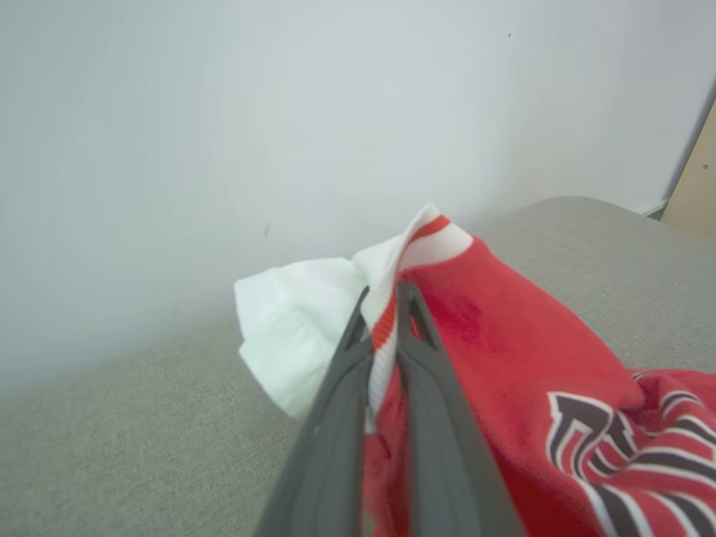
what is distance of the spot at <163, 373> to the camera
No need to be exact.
Roughly 0.27 m.
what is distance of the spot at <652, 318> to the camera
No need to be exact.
Roughly 0.31 m.
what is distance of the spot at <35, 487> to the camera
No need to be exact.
Roughly 0.19 m.
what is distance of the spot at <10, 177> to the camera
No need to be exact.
Roughly 0.31 m.
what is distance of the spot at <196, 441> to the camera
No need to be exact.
Roughly 0.21 m.
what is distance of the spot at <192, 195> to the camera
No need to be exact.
Roughly 0.39 m.
